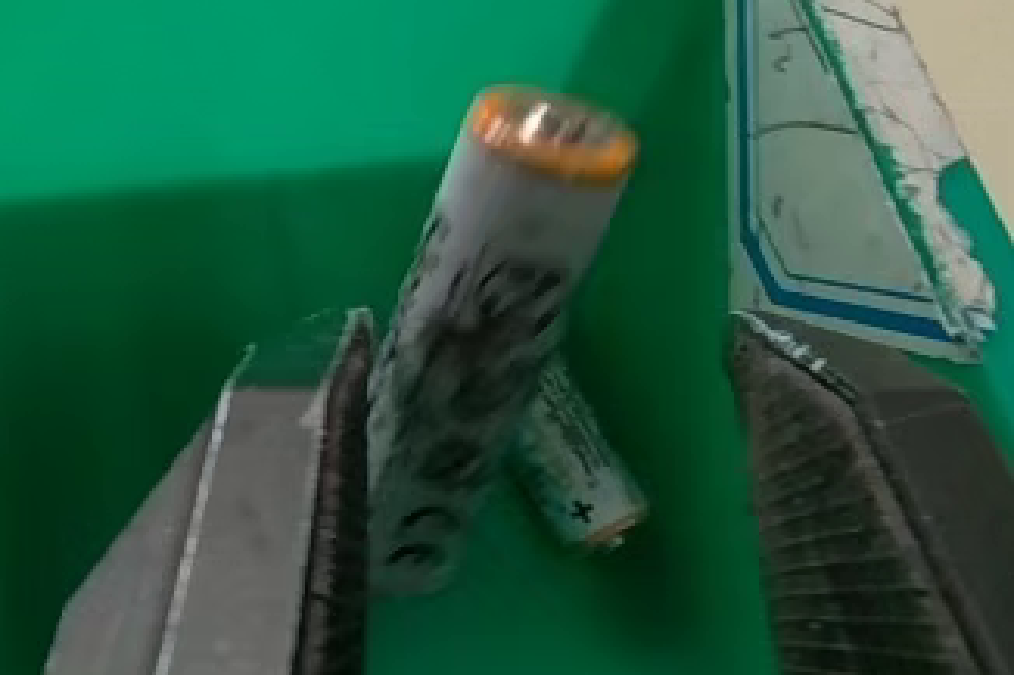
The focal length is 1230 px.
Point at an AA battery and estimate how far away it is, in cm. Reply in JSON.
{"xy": [570, 477], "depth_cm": 19.3}
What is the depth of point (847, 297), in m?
0.150
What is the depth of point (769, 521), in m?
0.085
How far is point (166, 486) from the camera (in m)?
0.070
